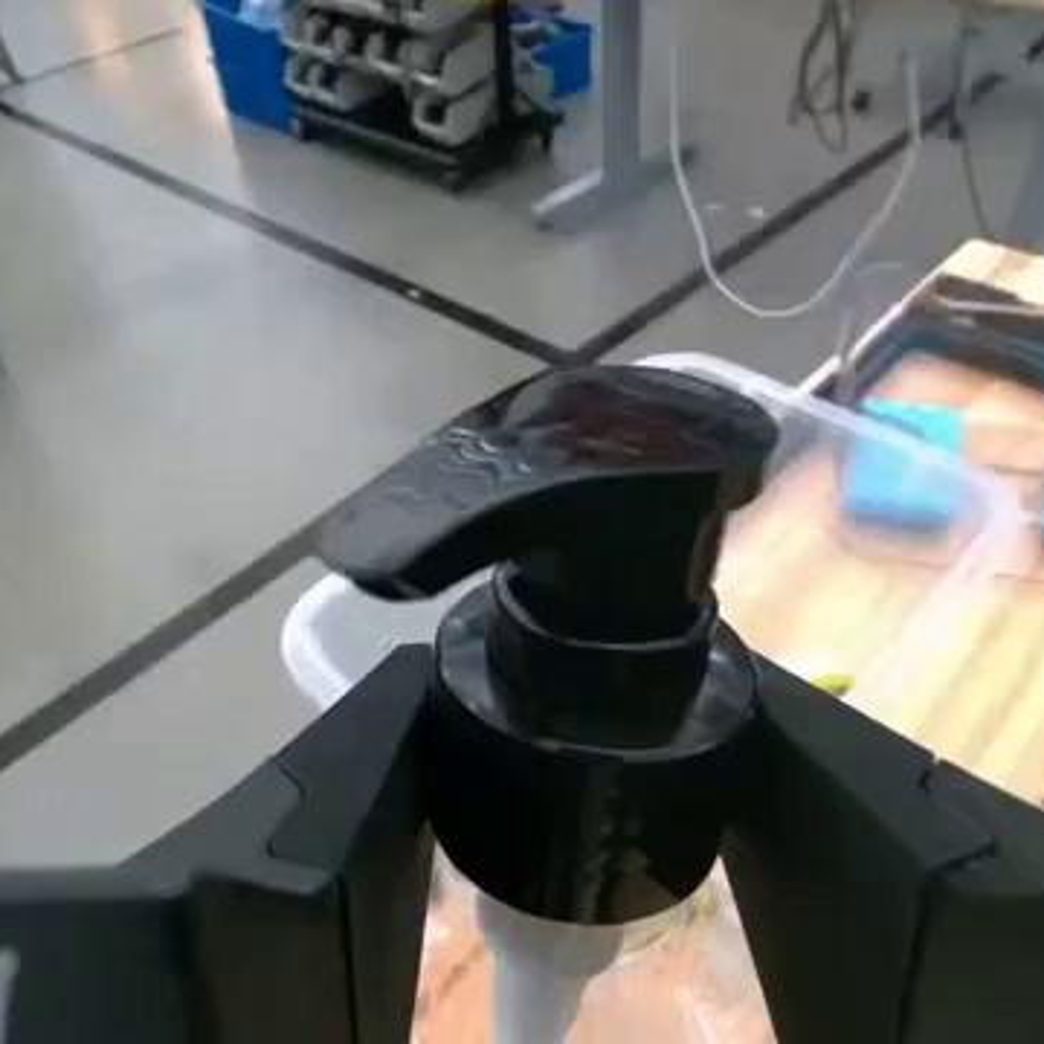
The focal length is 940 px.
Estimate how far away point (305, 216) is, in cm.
293.0
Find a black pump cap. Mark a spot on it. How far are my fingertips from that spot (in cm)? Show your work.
Where the fingertips would meet: at (578, 694), depth ≈ 11.0 cm
Black pump cap: at (584, 477), depth ≈ 7.3 cm
Ahead = object depth - fingertip depth = 7.3 - 11.0 = -3.7 cm
Right of the fingertips ≈ -0.3 cm
Down from the fingertips ≈ -2.3 cm
Straight-line distance = √(ahead² + right² + down²) = √((-3.7)² + (-0.3)² + (-2.3)²) = 4.4 cm
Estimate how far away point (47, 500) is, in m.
2.032
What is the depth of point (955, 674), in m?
0.490
